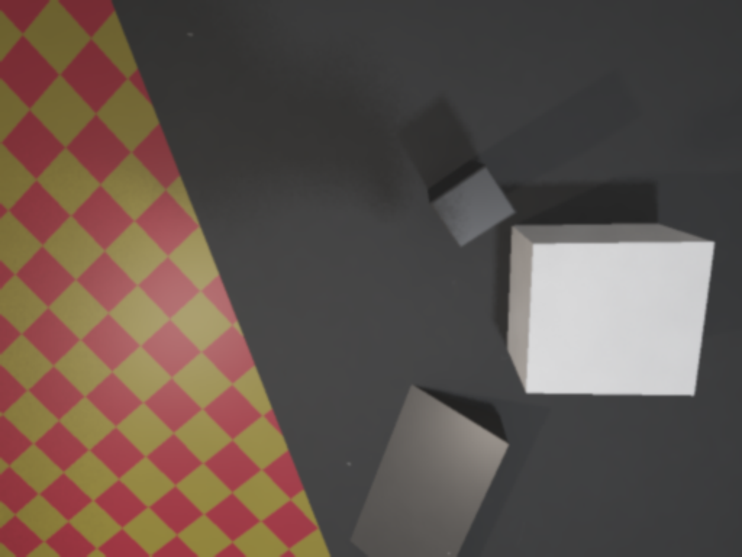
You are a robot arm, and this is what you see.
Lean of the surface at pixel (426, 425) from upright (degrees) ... 61 deg
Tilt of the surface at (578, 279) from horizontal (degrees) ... 0 deg
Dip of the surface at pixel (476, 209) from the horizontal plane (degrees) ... 0 deg
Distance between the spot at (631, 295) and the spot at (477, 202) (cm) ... 8.5cm
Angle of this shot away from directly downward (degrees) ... 15 deg
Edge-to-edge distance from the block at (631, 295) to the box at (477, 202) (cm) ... 2.0cm
